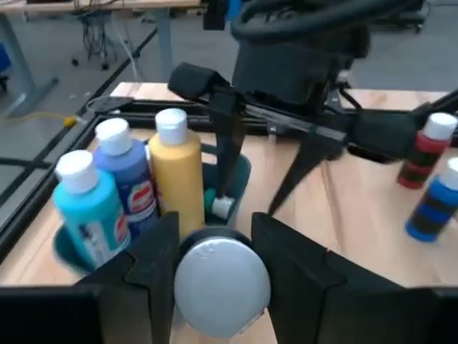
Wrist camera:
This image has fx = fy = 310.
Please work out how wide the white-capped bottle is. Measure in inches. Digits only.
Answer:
1.0
